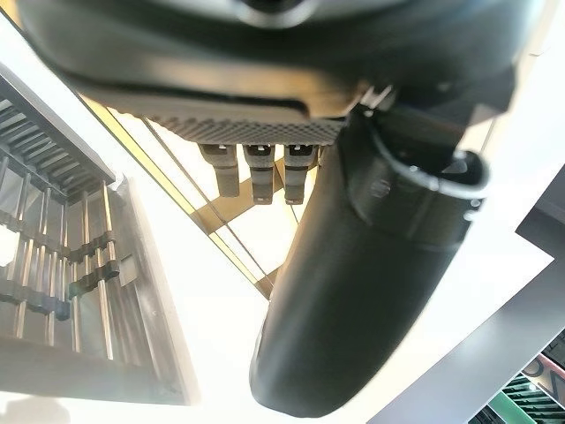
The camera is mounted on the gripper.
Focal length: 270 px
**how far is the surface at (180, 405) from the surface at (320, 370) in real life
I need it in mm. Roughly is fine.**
242 millimetres

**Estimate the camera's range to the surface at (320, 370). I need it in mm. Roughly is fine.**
78 millimetres

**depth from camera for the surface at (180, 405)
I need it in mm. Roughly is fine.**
251 millimetres

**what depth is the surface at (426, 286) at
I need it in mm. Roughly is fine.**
64 millimetres

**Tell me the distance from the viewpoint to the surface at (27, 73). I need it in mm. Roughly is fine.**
379 millimetres

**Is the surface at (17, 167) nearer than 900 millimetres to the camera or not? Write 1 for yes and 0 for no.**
1

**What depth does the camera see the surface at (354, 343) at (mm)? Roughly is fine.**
72 millimetres

